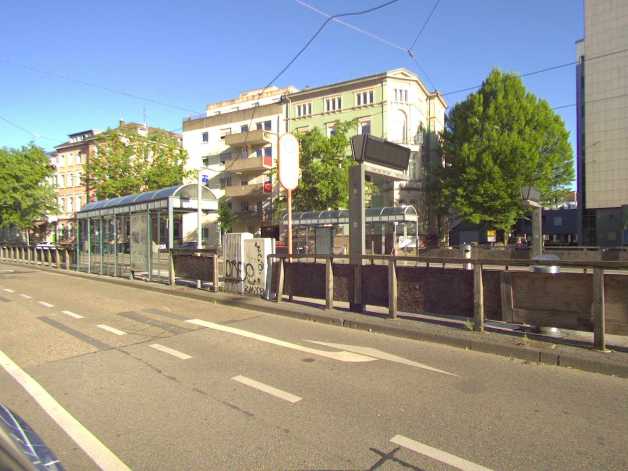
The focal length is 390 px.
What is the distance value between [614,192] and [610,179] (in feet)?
3.74

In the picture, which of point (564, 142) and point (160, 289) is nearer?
point (160, 289)

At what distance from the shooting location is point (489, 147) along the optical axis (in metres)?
28.7

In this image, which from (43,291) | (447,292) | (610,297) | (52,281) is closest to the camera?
(610,297)

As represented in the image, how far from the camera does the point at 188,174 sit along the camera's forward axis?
45.2 m

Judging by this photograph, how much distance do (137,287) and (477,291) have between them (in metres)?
10.0

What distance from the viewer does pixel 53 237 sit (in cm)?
6385

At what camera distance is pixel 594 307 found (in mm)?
4534

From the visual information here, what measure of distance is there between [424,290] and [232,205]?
131 feet

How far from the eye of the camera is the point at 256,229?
140 ft

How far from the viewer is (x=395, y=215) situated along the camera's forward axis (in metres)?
18.6

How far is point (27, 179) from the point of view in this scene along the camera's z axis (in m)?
57.2

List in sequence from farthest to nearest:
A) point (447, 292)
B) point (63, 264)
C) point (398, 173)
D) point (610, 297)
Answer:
point (63, 264), point (398, 173), point (447, 292), point (610, 297)

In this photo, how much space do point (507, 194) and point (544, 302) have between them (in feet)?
86.1

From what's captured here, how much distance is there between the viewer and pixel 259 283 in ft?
29.1

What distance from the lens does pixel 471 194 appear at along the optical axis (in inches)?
1129

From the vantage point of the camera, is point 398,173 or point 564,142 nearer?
point 398,173

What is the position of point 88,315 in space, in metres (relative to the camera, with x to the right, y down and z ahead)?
(-4.52, 1.57, 8.09)

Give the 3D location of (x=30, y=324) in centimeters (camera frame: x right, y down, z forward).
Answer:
(-506, 155, 722)

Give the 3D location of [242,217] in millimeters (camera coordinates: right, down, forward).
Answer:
(-7521, -1843, 41755)

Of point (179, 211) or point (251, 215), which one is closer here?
point (179, 211)

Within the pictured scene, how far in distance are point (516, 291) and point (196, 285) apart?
855 cm

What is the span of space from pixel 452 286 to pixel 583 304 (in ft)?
5.38
